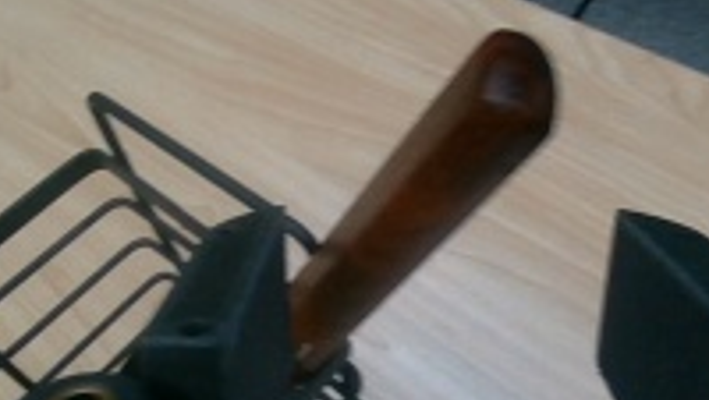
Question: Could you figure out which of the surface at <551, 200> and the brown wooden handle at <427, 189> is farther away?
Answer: The surface at <551, 200>

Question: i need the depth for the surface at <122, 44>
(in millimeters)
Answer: 406 mm

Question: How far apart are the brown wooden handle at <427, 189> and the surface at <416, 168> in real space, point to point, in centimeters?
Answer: 0.3 cm

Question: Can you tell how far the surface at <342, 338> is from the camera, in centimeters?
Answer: 10.0 cm

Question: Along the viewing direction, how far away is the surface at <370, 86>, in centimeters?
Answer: 36.3 cm

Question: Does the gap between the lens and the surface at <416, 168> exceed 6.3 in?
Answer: Nope

